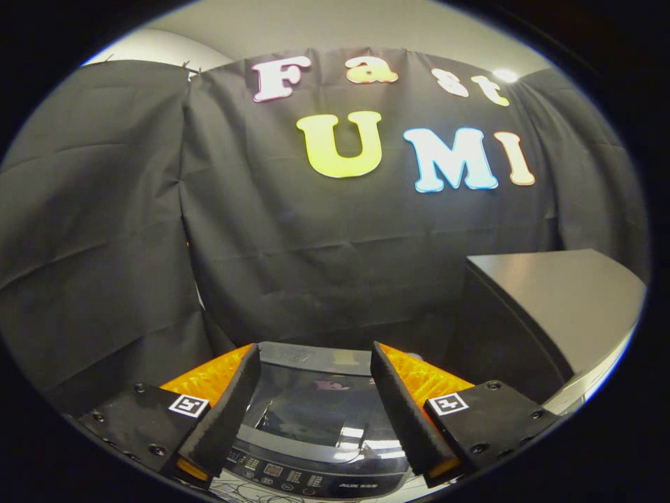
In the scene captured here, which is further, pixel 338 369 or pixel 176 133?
pixel 176 133

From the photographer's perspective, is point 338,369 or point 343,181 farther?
point 343,181

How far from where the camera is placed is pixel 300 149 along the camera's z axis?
31.45 inches

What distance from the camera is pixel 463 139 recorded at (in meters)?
0.729

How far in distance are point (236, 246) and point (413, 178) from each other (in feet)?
2.392

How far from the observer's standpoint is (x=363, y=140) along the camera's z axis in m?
0.788

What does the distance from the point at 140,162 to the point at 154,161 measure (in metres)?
0.063

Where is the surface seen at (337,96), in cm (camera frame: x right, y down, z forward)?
(2.5, -74.3, 74.5)

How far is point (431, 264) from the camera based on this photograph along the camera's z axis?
85.0cm

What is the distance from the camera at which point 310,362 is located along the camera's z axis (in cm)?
38.2

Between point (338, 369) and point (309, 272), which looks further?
point (309, 272)

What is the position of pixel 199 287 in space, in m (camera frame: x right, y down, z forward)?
(-0.505, 0.151, 0.742)

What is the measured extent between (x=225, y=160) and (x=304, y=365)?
2.673 feet

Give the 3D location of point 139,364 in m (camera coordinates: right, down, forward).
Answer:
(-0.598, 0.396, 0.420)

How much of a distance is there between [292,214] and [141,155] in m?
0.648

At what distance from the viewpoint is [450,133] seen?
735mm

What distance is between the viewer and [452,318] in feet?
2.854

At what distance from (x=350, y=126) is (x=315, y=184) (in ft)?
1.034

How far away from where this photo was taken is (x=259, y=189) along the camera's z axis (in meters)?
0.792

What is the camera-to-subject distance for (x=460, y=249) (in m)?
0.824

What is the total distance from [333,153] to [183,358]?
39.82 inches
